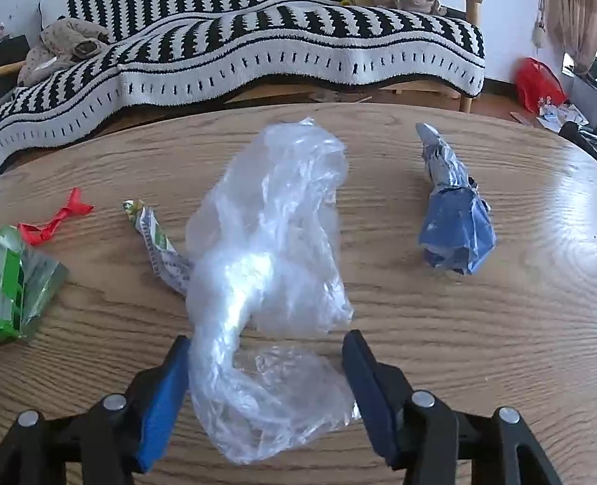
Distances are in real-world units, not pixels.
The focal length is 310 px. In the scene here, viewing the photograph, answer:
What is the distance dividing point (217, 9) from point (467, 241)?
1.27m

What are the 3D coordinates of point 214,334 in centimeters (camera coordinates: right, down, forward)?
(-2.7, 3.0, 9.6)

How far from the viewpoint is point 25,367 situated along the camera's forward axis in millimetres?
119

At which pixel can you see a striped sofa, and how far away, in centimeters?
(247,50), 67.0 centimeters

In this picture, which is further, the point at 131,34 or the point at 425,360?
the point at 131,34

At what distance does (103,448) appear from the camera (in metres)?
0.05

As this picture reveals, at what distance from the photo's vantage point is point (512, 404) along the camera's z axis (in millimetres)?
102

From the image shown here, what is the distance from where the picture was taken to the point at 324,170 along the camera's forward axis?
12.9cm

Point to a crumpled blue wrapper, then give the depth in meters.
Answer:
[457, 217], 0.132 meters

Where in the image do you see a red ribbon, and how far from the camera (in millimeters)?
(57, 222), 197 millimeters

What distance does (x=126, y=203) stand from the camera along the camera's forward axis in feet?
0.64

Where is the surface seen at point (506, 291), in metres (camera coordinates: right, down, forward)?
(0.116, 0.024, 0.142)

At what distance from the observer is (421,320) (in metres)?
0.14

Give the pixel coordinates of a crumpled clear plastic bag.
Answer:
[272, 278]

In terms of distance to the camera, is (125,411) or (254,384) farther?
(254,384)

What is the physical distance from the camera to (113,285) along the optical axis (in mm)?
158

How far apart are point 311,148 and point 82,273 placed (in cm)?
16.1

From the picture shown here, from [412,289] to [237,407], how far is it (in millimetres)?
100

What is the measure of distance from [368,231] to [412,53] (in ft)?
2.61

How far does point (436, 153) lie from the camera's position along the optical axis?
18.2cm

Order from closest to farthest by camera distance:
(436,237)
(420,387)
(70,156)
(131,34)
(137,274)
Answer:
(420,387), (436,237), (137,274), (70,156), (131,34)
